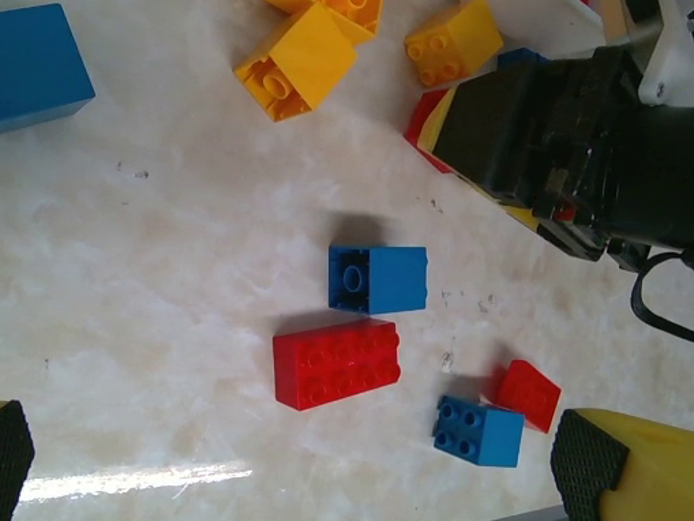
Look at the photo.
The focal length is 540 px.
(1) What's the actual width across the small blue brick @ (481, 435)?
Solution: 3.2 cm
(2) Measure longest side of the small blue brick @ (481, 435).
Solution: 4.8 cm
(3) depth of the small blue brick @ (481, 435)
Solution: 29.7 cm
